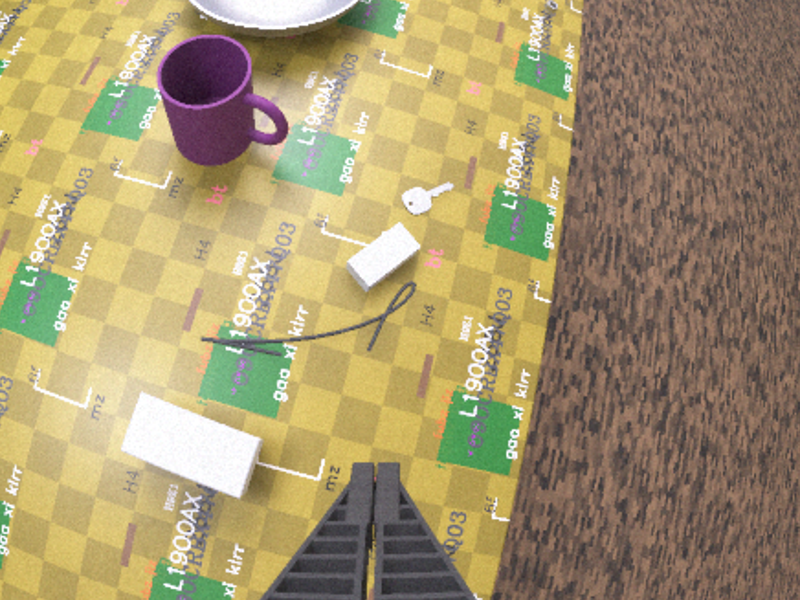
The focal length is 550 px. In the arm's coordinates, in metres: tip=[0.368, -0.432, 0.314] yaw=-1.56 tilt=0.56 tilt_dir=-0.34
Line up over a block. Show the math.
Block: pixel (191, 446)
Where the gripper would land: (328, 458)
Error right in the picture ≈ -0.094 m
Error up in the picture ≈ 0.008 m
Picture right, in the arm's axes = (cos(yaw), sin(yaw)) = (cos(-1.56), sin(-1.56)) = (0.011, -1.000)
Picture up, in the arm's axes = (-sin(yaw), cos(yaw)) = (1.000, 0.011)
Move = error right × picture right + error up × picture up = -0.094 × (0.011, -1.000) + 0.008 × (1.000, 0.011) = (0.007, 0.094) m
New position = tip + move = (0.368, -0.432) + (0.007, 0.094) = (0.375, -0.338) m
Distance to move = √(0.007² + 0.094²) = 0.094 m
Lined up before the move (within 0.02 m)? 0.094 ≥ 0.02, so no
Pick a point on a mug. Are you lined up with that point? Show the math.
Mug: pixel (206, 83)
Where the gripper would land: (328, 458)
Error right in the picture ≈ -0.113 m
Error up in the picture ≈ 0.307 m
Picture right, in the arm's axes = (cos(yaw), sin(yaw)) = (cos(-1.56), sin(-1.56)) = (0.011, -1.000)
Picture up, in the arm's axes = (-sin(yaw), cos(yaw)) = (1.000, 0.011)
Move = error right × picture right + error up × picture up = -0.113 × (0.011, -1.000) + 0.307 × (1.000, 0.011) = (0.306, 0.116) m
New position = tip + move = (0.368, -0.432) + (0.306, 0.116) = (0.674, -0.316) m
Distance to move = √(0.306² + 0.116²) = 0.327 m
Lined up (within 0.02 m)? 0.327 ≥ 0.02, so no
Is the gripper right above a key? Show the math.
Key: pixel (421, 199)
Where the gripper would land: (328, 458)
Error right in the picture ≈ 0.078 m
Error up in the picture ≈ 0.214 m
Picture right, in the arm's axes = (cos(yaw), sin(yaw)) = (cos(-1.56), sin(-1.56)) = (0.011, -1.000)
Picture up, in the arm's axes = (-sin(yaw), cos(yaw)) = (1.000, 0.011)
Move = error right × picture right + error up × picture up = 0.078 × (0.011, -1.000) + 0.214 × (1.000, 0.011) = (0.215, -0.076) m
New position = tip + move = (0.368, -0.432) + (0.215, -0.076) = (0.583, -0.508) m
Distance to move = √(0.215² + (-0.076)²) = 0.228 m
Lined up (within 0.02 m)? 0.228 ≥ 0.02, so no
